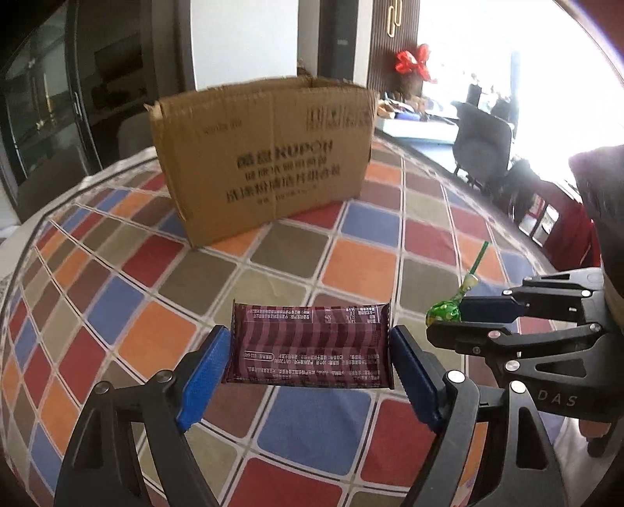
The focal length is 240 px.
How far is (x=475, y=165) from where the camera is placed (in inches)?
42.82

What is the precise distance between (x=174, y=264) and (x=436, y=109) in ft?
11.068

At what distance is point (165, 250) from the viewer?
0.243 meters

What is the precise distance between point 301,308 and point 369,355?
0.137 feet

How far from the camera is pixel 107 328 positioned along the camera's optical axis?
17.2cm

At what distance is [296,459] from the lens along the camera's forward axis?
0.399ft

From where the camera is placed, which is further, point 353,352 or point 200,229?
point 200,229

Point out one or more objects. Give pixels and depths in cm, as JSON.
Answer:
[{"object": "maroon striped snack bar", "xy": [310, 345], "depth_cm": 11.1}]

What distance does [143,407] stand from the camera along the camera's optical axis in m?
0.053

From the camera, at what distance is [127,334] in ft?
0.564

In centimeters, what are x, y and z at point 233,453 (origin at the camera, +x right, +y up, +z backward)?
(-5.2, -12.9, -12.1)

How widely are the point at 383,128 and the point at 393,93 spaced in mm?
584

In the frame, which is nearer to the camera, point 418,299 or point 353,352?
point 353,352

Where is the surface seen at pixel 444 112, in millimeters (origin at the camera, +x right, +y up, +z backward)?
(1845, 2088, -2400)

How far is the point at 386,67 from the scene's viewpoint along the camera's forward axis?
1.798m

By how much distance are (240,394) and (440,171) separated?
48.7 centimetres

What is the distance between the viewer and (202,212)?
21.3cm

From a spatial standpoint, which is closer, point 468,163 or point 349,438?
point 349,438
